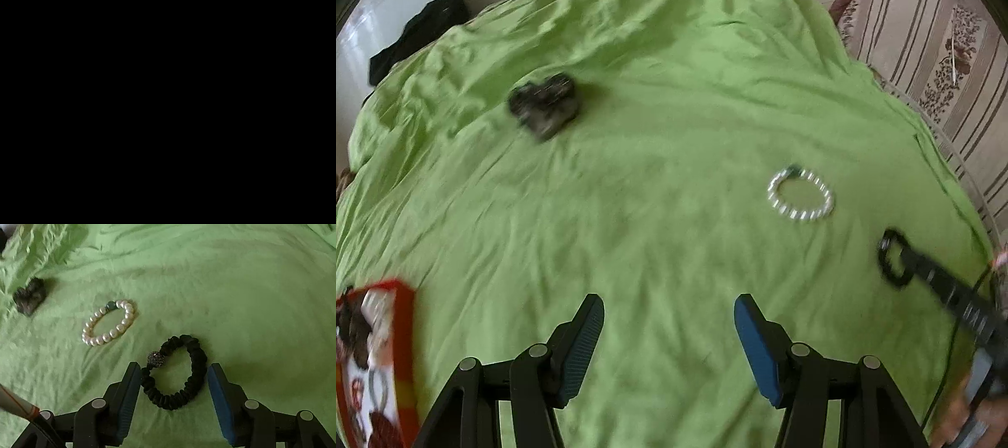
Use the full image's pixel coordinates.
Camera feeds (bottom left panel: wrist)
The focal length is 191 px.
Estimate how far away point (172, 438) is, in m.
0.115
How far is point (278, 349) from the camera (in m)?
0.117
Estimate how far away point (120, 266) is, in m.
0.282
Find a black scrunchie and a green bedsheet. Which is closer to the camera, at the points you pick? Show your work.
Black scrunchie: at (195, 366), depth ≈ 13.3 cm
Green bedsheet: at (239, 259), depth ≈ 17.4 cm
Depths: 13.3 < 17.4
Closer to the camera: black scrunchie
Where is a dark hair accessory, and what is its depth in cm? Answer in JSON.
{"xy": [29, 296], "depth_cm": 34.3}
